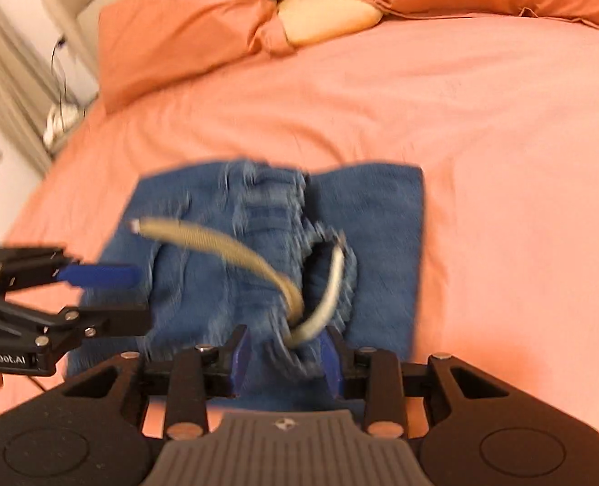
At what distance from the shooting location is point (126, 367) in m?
0.076

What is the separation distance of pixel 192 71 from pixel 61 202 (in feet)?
1.443

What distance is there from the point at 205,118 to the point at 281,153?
0.754ft

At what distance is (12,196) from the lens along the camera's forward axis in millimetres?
1269

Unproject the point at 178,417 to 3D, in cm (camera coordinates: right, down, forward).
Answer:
(-2.4, 3.5, 5.9)

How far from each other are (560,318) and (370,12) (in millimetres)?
598

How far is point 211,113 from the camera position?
0.545 metres

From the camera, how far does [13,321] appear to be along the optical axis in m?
0.160

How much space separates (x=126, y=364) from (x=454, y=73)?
0.457 metres

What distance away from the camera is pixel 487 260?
0.765ft

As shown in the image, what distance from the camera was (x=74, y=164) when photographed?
0.765m

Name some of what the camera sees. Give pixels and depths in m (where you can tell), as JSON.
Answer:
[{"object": "tan woven belt", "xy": [223, 246]}, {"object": "headboard", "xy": [77, 5], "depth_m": 0.856}]

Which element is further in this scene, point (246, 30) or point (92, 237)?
point (246, 30)

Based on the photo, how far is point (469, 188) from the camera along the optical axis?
0.273 metres

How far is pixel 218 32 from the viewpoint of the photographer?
60.6 centimetres

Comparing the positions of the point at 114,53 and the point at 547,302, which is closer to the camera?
the point at 547,302

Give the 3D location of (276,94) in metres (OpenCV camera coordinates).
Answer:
(-0.034, -0.232, 0.494)

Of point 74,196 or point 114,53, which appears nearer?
point 74,196
